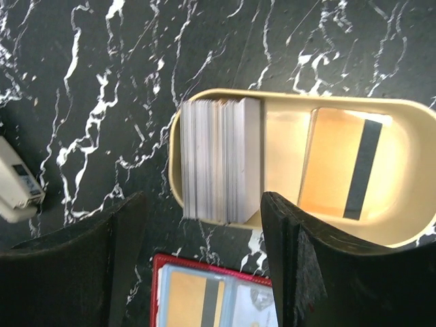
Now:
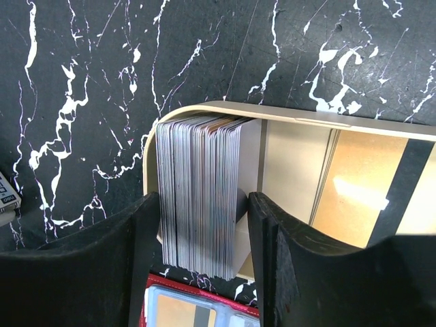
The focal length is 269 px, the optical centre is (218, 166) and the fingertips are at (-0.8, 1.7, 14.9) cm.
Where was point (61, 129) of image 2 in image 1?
[91, 127]
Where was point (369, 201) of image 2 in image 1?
[344, 164]
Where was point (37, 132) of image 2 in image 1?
[68, 132]
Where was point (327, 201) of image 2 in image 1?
[312, 168]
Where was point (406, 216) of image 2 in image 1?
[372, 174]
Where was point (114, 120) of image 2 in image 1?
[138, 117]
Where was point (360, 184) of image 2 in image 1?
[336, 151]
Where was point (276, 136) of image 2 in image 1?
[271, 120]
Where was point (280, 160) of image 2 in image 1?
[275, 139]
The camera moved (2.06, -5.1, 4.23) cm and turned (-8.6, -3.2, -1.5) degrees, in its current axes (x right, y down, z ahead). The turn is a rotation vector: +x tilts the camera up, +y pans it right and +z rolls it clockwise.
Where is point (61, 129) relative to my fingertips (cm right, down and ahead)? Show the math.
Same point in image 1: (91, 127)
Lens distortion: small
Corrected for the turn = (91, 127) rotated by (8.6, 3.2, 1.5) degrees = (107, 83)
Disparity in x = 107 - 61 = 46 px
Pixels from centre = 107 - 218 = -111 px
Depth = (focal length × move right - pixels from centre × move ahead) / disparity = (269 × 2.06 - (-111) × 4.23) / 46 = (554.14 - (-469.53)) / 46 = 1023.67 / 46 = 22.3 cm
Right of the camera ≈ -13.2 cm
Down from the camera ≈ -3.1 cm
From the fingertips = (right, down, depth) - fingertips = (-13.2, -3.1, 22.3) - (-0.8, 1.7, 14.9) = (-12.4, -4.8, 7.4) cm
Would the fingertips close on that exact spot? no
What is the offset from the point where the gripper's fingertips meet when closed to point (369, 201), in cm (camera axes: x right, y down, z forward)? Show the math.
Same point in image 1: (344, 164)
Lens distortion: small
Corrected for the turn = (344, 164) rotated by (8.6, 3.2, 1.5) degrees = (365, 126)
Disparity in y = 126 - 201 = -75 px
Pixels from centre = 126 - 166 = -40 px
Depth = (focal length × move down - pixels from centre × move ahead) / disparity = (269 × (-5.1) - (-40) × 4.23) / (-75) = (-1371.9 - (-169.2)) / (-75) = -1202.7 / (-75) = 16.0 cm
Right of the camera ≈ 9.1 cm
Down from the camera ≈ 2.2 cm
From the fingertips = (right, down, depth) - fingertips = (9.1, 2.2, 16.0) - (-0.8, 1.7, 14.9) = (9.9, 0.5, 1.1) cm
Would the fingertips close on that exact spot? no
